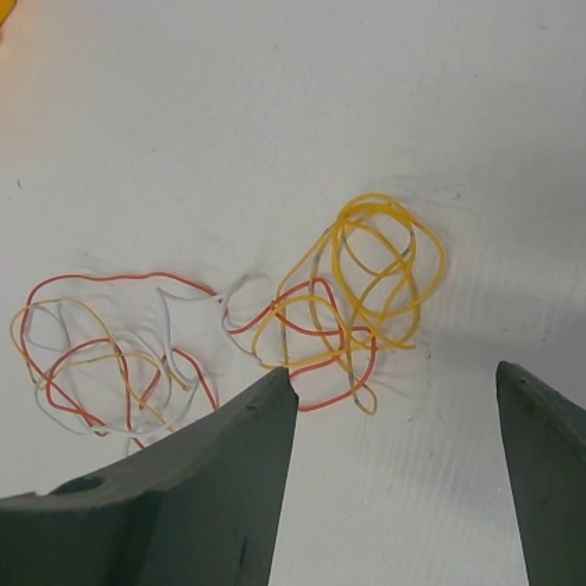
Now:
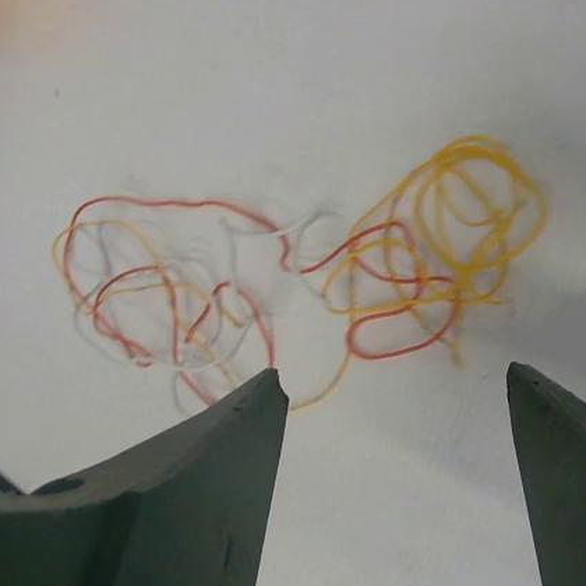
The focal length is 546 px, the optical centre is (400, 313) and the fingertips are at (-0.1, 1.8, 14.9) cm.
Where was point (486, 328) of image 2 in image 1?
[405, 372]
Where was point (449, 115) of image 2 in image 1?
[355, 176]
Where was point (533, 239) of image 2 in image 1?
[439, 283]
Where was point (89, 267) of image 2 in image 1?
[45, 343]
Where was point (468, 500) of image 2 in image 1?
[408, 542]
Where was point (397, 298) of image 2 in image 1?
[325, 350]
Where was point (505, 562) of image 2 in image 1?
out of view
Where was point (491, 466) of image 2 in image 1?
[426, 507]
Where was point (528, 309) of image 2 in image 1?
[440, 351]
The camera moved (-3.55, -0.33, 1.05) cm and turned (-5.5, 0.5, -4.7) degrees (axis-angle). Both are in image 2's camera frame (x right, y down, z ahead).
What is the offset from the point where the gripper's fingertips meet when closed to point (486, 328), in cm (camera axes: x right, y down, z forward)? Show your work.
Match in image 1: (405, 372)
Lens distortion: small
Corrected for the turn = (405, 372) rotated by (5.5, -0.5, 4.7) degrees = (398, 319)
Parallax in x = 398 - 486 = -88 px
Pixels from centre = 398 - 400 = -2 px
Depth = (focal length × move right - pixels from centre × move ahead) / parallax = (546 × (-3.55) - (-2) × 1.05) / (-88) = (-1938.3 - (-2.1)) / (-88) = -1936.2 / (-88) = 22.0 cm
Right of the camera = (x - centre x) × depth / focal length = (486 - 400) × 22.0 / 546 = 3.5 cm
Down from the camera = (y - centre y) × depth / focal length = (328 - 313) × 22.0 / 546 = 0.6 cm
From the fingertips = (right, down, depth) - fingertips = (3.5, 0.6, 22.0) - (-0.1, 1.8, 14.9) = (3.6, -1.2, 7.1) cm
Would closing now pinch that exact spot? no
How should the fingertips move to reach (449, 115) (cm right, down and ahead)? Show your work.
Match in image 1: (355, 176)
Lens distortion: small
Corrected for the turn = (355, 176) rotated by (5.5, -0.5, 4.7) degrees = (363, 115)
Parallax in x = 363 - 449 = -86 px
Pixels from centre = 363 - 400 = -37 px
Depth = (focal length × move right - pixels from centre × move ahead) / parallax = (546 × (-3.55) - (-37) × 1.05) / (-86) = (-1938.3 - (-38.85)) / (-86) = -1899.45 / (-86) = 22.1 cm
Right of the camera = (x - centre x) × depth / focal length = (449 - 400) × 22.1 / 546 = 2.0 cm
Down from the camera = (y - centre y) × depth / focal length = (115 - 313) × 22.1 / 546 = -8.0 cm
From the fingertips = (right, down, depth) - fingertips = (2.0, -8.0, 22.1) - (-0.1, 1.8, 14.9) = (2.1, -9.8, 7.2) cm
Would closing now pinch that exact spot? no
